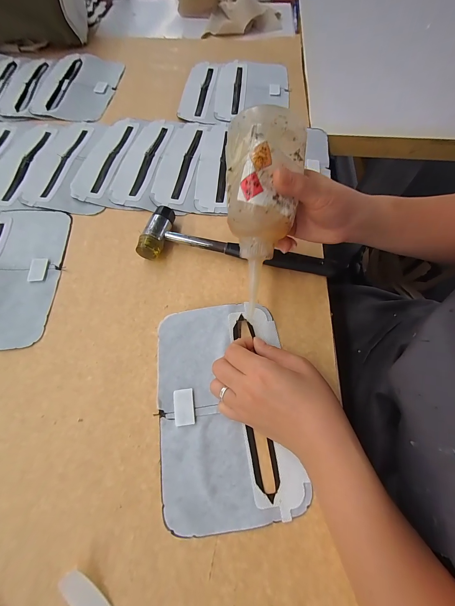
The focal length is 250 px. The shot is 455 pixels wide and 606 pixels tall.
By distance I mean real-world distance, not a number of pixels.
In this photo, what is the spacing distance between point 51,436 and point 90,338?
0.097m

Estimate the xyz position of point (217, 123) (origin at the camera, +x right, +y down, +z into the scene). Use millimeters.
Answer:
(-17, -304, 427)

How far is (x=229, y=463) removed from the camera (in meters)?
0.228

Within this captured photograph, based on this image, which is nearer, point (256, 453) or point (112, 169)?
point (256, 453)

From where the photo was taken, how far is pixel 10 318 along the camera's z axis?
11.40 inches

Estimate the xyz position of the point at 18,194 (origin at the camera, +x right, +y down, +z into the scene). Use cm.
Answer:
(-30.1, -15.7, 36.3)

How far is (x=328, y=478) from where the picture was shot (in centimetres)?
18.5

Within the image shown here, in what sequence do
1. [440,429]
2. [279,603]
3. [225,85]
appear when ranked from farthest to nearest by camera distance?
[225,85] > [279,603] > [440,429]

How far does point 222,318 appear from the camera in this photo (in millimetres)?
275

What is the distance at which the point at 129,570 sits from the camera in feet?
0.653

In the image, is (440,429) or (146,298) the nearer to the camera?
(440,429)

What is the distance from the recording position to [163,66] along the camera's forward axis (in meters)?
0.508

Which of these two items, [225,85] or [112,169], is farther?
[225,85]

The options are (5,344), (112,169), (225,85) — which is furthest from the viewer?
(225,85)

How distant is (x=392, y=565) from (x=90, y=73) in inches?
30.71

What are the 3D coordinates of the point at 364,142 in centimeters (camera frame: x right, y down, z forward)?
(22.5, -26.5, 41.6)

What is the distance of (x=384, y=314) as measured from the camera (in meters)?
0.419

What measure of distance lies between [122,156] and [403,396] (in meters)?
0.471

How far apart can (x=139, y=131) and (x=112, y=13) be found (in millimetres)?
445

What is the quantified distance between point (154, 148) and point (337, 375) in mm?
417

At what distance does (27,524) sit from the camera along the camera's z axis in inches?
8.24

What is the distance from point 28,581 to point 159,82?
70.6 cm

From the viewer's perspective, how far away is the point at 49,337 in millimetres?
282
